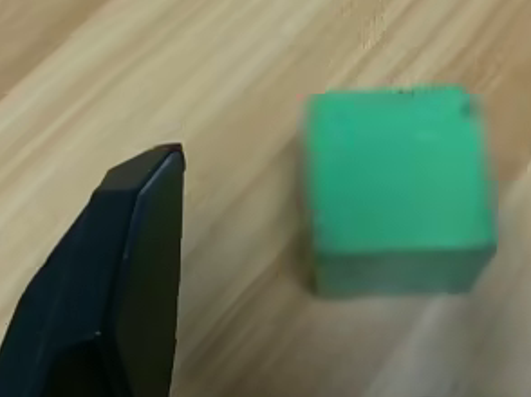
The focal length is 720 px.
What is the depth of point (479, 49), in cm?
22.3
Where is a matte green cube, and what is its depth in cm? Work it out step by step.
Position in the image: (401, 193)
Opposite edges: (395, 90), (407, 292)
Span in the image = sqrt((407 - 395)**2 + (292 - 90)**2) = 202 px
Physical span ~ 5.1 cm
Depth = focal length * physical span / span in the image = 720 * 5.1 / 202 = 18.2 cm
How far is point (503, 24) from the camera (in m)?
0.227
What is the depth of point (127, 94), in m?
0.215
